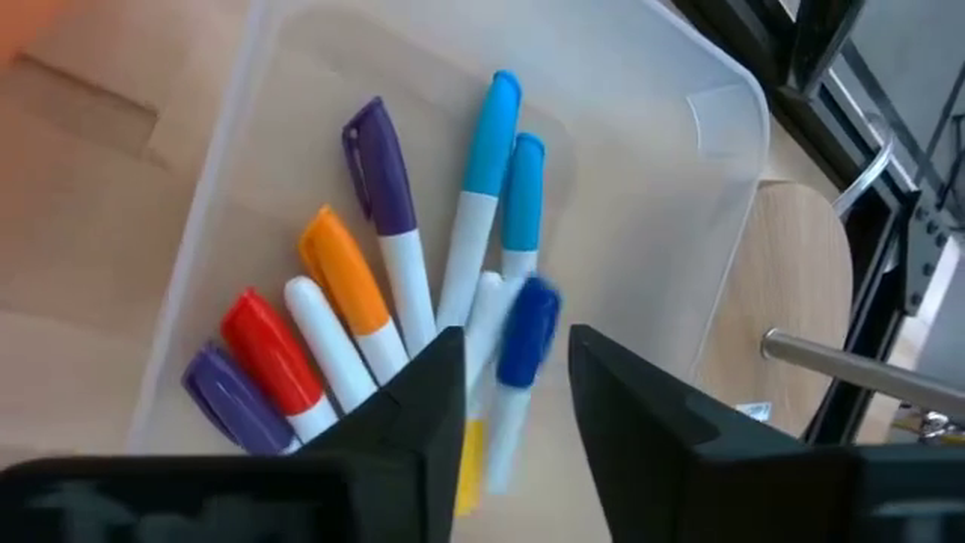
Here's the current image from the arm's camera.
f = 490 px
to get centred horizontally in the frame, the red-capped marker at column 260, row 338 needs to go right.
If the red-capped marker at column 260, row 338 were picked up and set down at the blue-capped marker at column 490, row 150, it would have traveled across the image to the right.
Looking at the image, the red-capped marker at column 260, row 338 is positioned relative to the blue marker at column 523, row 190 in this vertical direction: down.
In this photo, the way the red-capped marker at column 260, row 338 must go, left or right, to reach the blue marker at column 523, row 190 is right.
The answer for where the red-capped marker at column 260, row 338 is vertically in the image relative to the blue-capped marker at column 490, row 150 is down.
